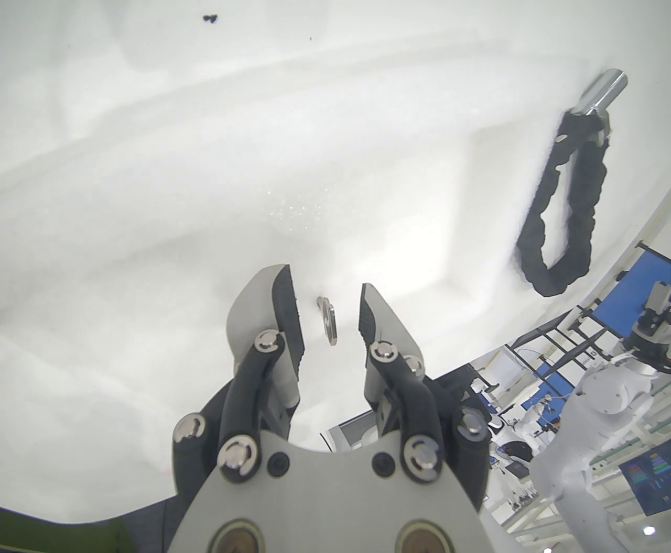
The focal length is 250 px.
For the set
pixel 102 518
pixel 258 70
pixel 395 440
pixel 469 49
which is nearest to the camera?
pixel 395 440

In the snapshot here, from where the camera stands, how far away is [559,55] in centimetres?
13.2

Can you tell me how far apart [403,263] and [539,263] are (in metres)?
0.206

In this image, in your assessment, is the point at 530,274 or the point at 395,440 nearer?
the point at 395,440

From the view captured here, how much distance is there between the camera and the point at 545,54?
128mm

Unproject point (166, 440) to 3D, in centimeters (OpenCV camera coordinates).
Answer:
(-13.5, 13.0, 20.0)

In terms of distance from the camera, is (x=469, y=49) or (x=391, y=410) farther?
(x=469, y=49)

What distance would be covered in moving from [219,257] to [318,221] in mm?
50

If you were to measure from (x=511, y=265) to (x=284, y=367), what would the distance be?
300 millimetres

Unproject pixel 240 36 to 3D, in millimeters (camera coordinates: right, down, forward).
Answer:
(-29, -83, 78)

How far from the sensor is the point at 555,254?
31.4 centimetres

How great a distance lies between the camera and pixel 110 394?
13.4 centimetres

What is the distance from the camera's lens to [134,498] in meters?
0.245

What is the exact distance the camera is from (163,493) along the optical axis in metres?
0.266

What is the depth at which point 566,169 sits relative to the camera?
0.683ft

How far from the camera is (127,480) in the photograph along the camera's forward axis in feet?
0.716

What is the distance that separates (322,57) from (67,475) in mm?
330

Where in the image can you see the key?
(328,327)
